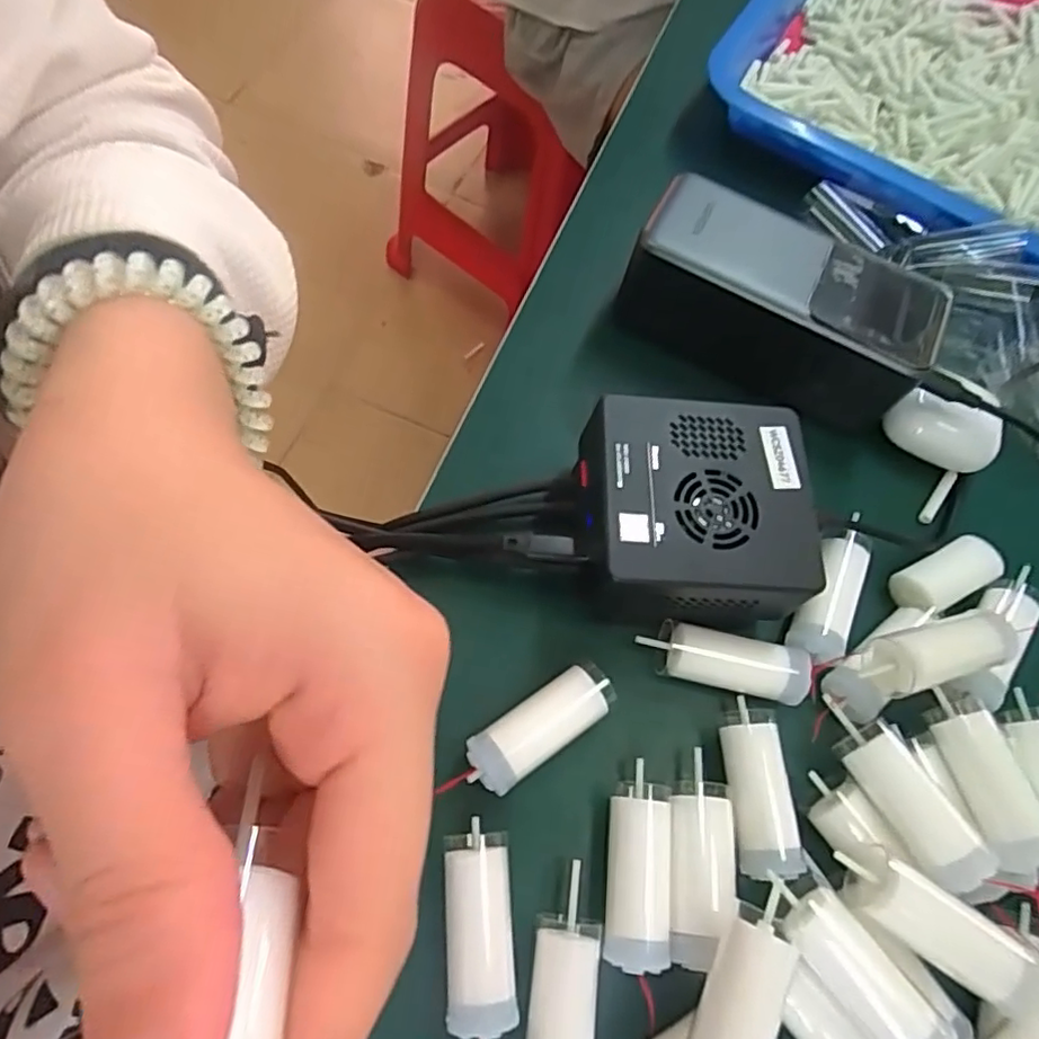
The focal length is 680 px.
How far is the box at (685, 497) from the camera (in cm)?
25.3
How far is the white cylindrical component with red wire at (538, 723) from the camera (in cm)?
23.5
